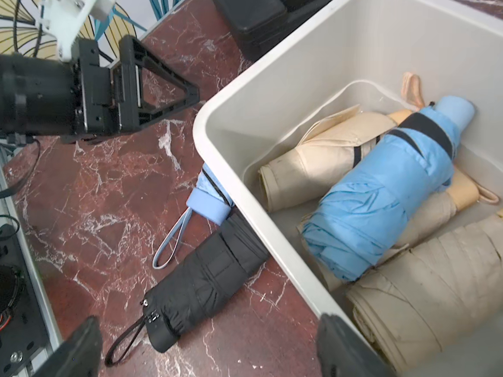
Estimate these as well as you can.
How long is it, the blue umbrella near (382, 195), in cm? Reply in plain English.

About 17.2 cm, I think.

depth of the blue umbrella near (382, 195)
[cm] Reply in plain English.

Approximately 22.5 cm.

